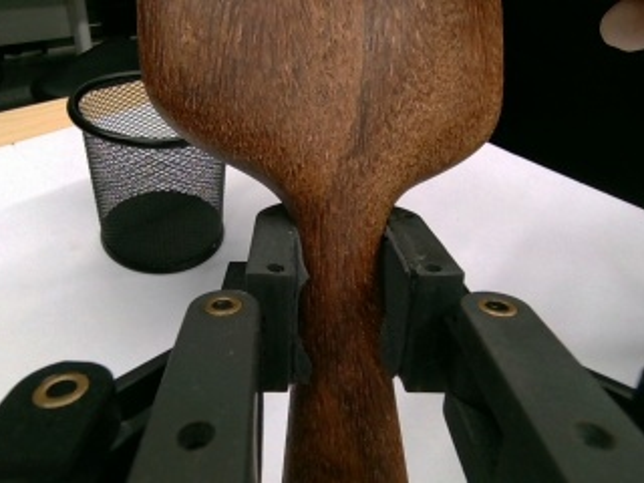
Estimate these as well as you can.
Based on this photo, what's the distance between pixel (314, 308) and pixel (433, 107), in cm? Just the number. 4.5
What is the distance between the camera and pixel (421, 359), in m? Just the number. 0.074
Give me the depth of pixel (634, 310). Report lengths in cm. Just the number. 33.6
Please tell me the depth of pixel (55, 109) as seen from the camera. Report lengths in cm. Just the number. 43.9
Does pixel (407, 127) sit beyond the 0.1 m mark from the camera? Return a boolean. false
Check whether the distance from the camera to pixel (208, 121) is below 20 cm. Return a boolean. true
